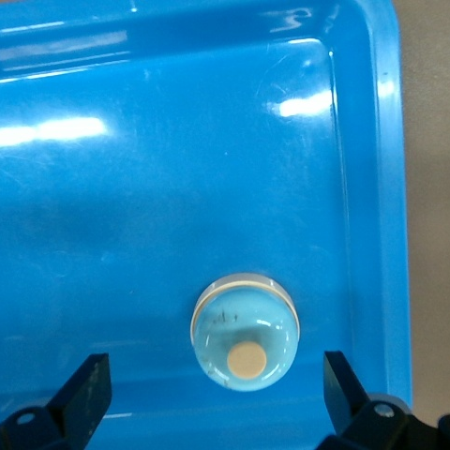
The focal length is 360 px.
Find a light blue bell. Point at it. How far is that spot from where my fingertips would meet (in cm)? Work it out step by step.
Where the fingertips would meet: at (216, 358), depth ~ 16.4 cm
Light blue bell: at (245, 330), depth ~ 18.8 cm
Forward = object depth - fingertip depth = 18.8 - 16.4 = 2.4 cm
Right of the fingertips ~ 1.3 cm
Down from the fingertips ~ -0.6 cm
Total distance = sqrt(forward**2 + right**2 + down**2) = sqrt(2.4**2 + 1.3**2 + (-0.6)**2) = 2.8 cm
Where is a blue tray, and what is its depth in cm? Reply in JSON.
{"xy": [80, 187], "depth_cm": 21.0}
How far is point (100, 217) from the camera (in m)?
0.214
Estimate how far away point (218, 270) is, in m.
0.219
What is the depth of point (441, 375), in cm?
23.3
